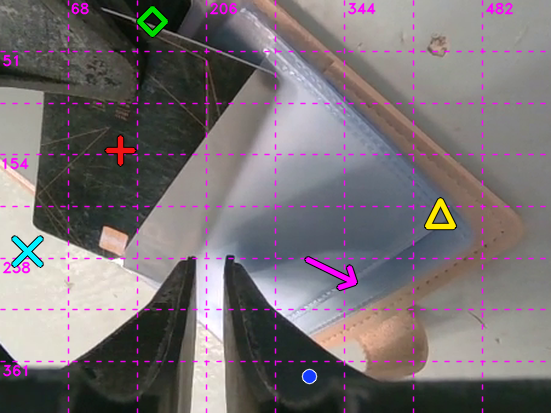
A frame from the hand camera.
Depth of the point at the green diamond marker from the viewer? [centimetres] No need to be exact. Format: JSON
{"result_cm": 12}
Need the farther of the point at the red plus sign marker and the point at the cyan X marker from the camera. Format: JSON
{"result": "point at the cyan X marker"}
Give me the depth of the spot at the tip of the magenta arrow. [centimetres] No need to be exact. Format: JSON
{"result_cm": 14}
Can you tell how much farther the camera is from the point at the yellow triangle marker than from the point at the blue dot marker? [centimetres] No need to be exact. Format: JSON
{"result_cm": 5}
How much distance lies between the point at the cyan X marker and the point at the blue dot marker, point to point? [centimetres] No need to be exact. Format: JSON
{"result_cm": 17}
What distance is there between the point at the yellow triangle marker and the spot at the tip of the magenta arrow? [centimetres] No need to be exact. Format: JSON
{"result_cm": 3}
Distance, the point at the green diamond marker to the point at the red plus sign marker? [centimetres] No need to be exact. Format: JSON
{"result_cm": 4}
